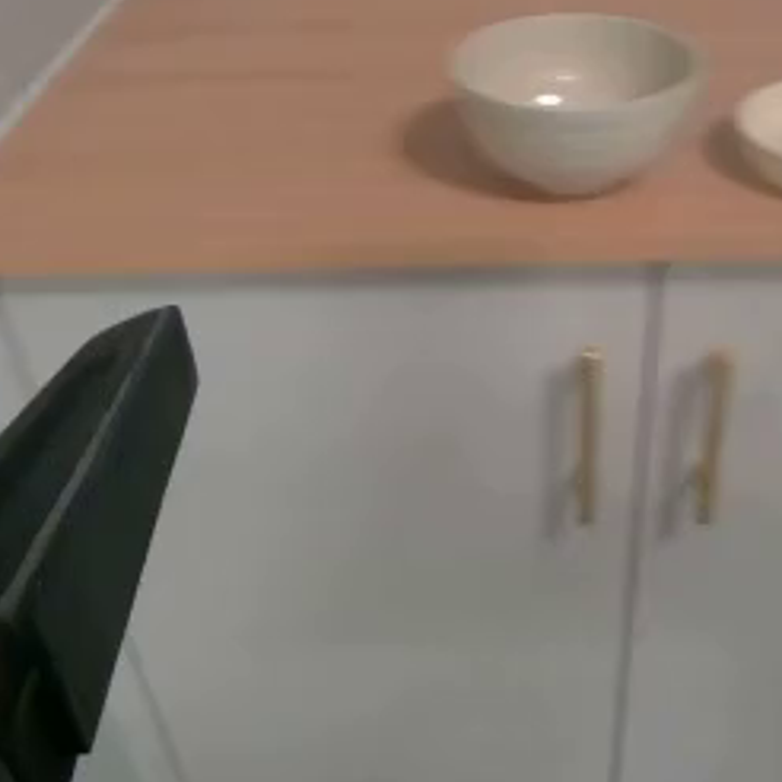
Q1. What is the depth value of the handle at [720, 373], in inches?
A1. Around 23.7 in

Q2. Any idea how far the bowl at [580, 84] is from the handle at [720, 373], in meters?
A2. Around 0.193 m

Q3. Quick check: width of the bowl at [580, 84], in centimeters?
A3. Around 11.9 cm

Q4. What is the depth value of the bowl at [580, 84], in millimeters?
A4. Around 626 mm

